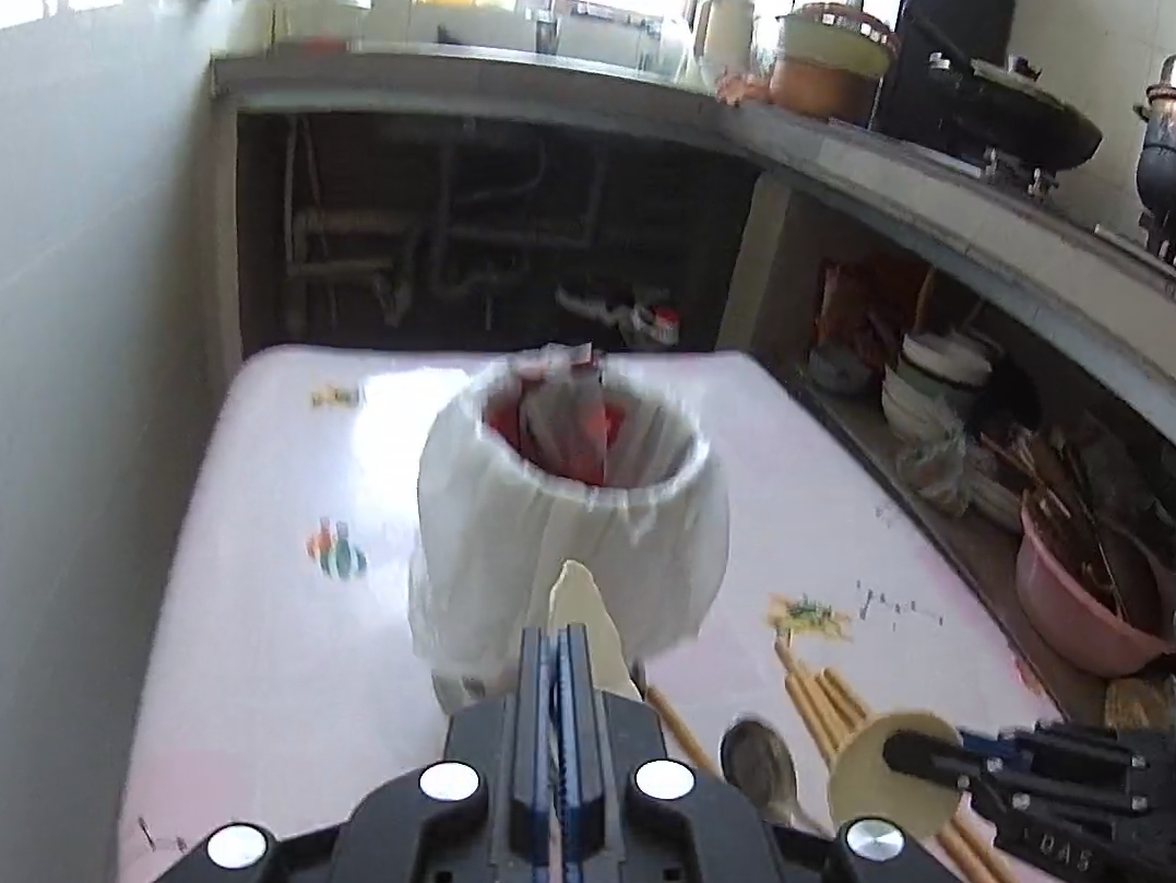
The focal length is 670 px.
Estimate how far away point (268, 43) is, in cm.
113.0
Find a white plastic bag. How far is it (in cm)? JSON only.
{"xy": [500, 525], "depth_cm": 24.2}
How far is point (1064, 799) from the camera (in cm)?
13.6
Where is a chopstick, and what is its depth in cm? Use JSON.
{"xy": [828, 707], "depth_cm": 36.7}
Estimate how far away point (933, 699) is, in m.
0.38
